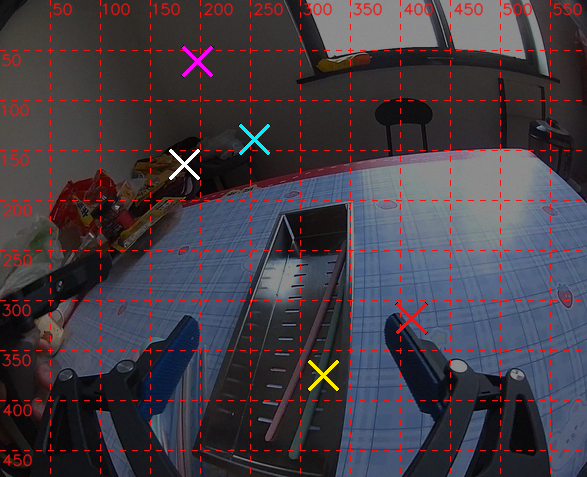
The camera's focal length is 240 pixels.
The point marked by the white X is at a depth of 97.3 centimeters.
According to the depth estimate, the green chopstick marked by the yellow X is 17.1 centimeters from the camera.
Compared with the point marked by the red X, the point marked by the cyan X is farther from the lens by 100.2 centimeters.
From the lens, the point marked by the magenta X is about 95.6 centimeters away.
